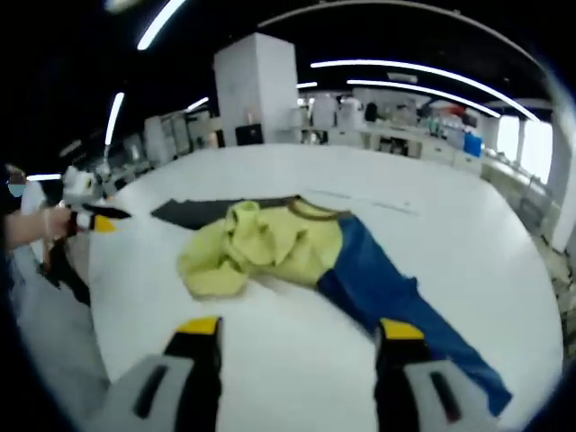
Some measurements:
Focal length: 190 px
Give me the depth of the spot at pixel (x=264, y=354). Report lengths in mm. ~162 millimeters
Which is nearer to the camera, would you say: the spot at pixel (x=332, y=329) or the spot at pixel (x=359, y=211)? The spot at pixel (x=332, y=329)
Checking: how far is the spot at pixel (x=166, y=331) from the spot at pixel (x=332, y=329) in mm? ~205 millimeters
